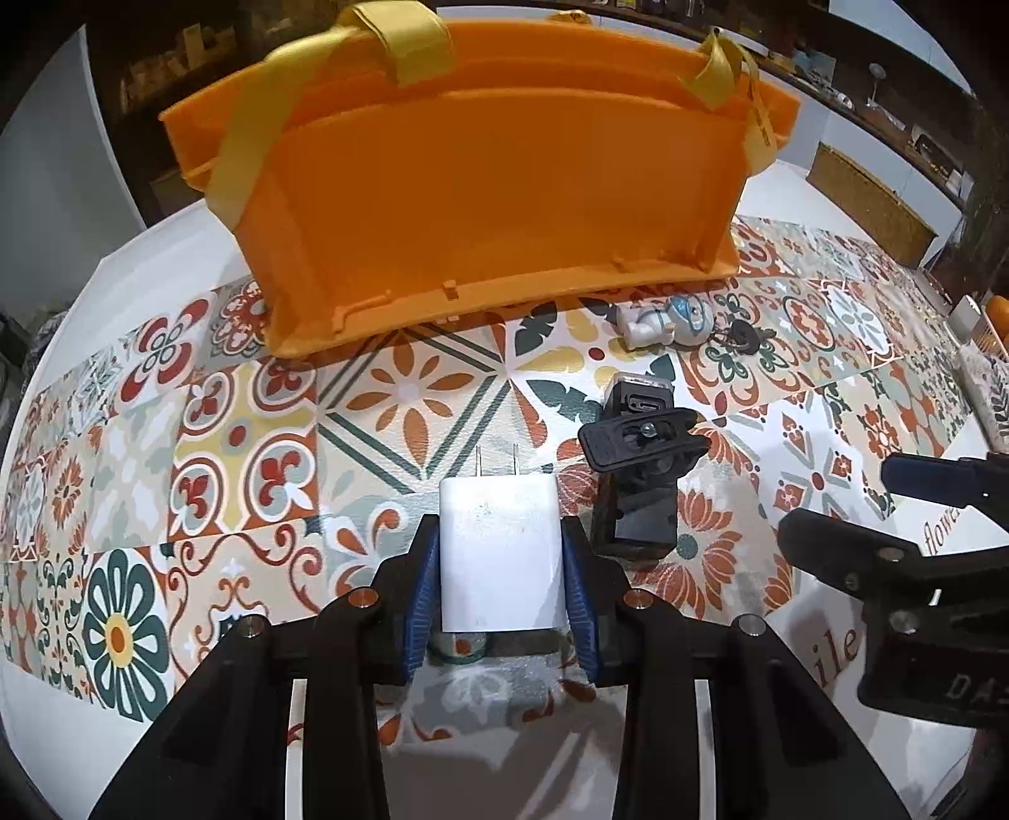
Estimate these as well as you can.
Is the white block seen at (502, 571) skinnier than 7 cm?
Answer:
Yes
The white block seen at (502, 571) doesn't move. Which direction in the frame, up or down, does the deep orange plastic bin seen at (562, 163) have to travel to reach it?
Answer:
down
